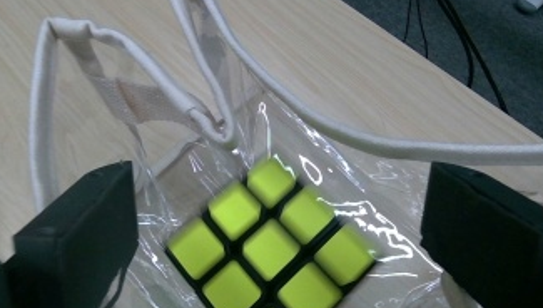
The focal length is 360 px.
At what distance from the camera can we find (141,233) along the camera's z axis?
278mm

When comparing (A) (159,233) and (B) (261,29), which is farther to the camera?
(B) (261,29)

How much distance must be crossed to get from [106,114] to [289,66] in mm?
183

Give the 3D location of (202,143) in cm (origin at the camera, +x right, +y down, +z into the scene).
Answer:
(-6.1, -1.0, 31.8)

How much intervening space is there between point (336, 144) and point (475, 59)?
1.155 metres

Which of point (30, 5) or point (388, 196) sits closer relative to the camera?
point (388, 196)

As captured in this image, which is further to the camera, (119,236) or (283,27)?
(283,27)

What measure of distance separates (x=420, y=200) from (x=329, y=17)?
21.6 centimetres

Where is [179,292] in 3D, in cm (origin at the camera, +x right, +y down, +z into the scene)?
(-6.8, 10.2, 26.4)

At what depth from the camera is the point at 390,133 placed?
0.345 metres

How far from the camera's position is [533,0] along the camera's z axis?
4.453ft

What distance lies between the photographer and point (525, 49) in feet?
4.265

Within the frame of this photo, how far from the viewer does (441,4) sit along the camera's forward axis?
1.348 m

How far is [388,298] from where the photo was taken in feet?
0.917

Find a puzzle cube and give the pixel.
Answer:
[273,256]

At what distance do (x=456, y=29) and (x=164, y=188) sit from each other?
1.329m

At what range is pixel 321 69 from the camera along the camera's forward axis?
0.370m

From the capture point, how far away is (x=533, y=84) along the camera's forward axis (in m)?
1.239
